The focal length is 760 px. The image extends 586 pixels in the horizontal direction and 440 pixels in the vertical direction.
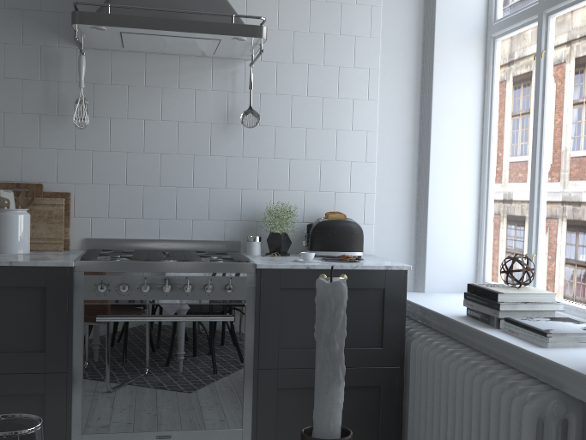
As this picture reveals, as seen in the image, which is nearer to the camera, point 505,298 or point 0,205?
point 505,298

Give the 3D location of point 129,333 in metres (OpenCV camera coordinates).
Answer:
(-0.70, 0.49, 3.30)

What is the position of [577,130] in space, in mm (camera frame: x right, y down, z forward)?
(1236, -387, 3273)

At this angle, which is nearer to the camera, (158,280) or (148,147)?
(158,280)

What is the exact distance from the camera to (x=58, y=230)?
12.3 ft

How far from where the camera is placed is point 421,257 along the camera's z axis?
4.13 metres

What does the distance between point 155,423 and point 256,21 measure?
6.76 feet

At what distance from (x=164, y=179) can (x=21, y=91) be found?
80cm

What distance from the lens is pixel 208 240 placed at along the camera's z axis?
3.95m

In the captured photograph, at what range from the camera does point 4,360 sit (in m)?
3.21

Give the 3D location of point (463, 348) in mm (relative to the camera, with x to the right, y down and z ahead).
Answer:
(713, 538, 3147)

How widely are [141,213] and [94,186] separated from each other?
0.27 m

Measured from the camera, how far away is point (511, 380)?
2.61m

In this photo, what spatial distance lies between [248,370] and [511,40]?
214 cm

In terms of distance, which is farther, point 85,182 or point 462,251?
point 462,251

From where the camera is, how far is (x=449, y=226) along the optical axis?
411 cm

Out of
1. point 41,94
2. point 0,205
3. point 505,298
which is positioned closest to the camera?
point 505,298

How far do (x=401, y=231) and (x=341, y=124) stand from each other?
67cm

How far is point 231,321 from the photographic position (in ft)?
11.1

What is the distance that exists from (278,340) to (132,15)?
1.55 metres

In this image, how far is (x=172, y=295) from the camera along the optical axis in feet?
10.9

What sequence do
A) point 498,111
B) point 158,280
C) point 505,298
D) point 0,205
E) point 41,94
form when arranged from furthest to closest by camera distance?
1. point 498,111
2. point 41,94
3. point 0,205
4. point 158,280
5. point 505,298

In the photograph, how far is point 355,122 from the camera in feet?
13.4
